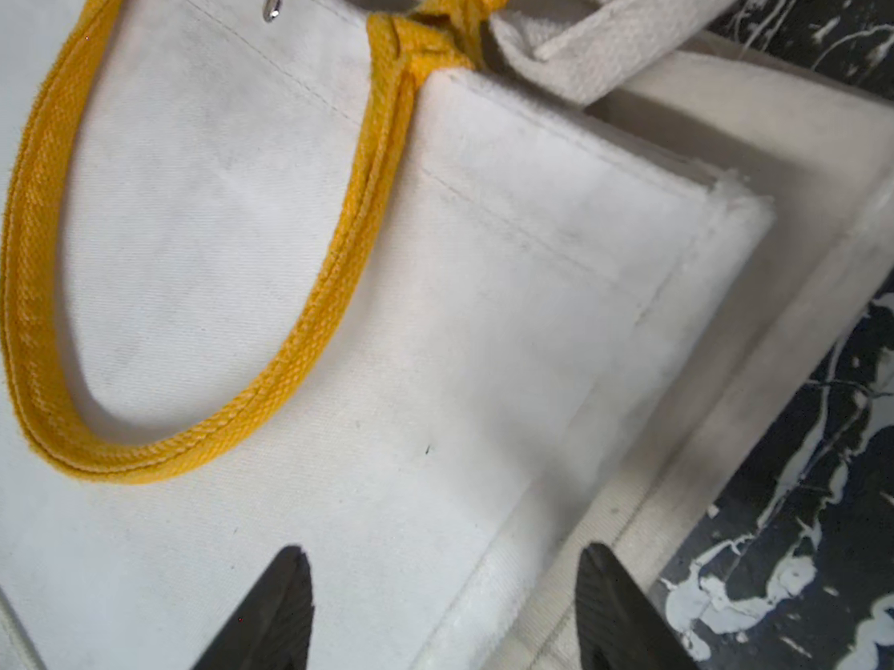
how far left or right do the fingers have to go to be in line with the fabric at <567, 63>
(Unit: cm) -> 2.7 centimetres right.
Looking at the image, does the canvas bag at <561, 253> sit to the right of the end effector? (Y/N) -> Y.
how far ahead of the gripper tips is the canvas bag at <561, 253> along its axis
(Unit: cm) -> 4.8 centimetres.
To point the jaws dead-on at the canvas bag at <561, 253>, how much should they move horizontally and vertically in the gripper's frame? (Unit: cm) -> 2.5 centimetres right, 3.5 centimetres up.
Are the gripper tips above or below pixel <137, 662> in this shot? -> Above.
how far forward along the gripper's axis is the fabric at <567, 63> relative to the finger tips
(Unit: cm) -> 6.8 centimetres.
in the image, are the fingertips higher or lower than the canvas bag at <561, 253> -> Lower.
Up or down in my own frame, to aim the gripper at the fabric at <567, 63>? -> Up.
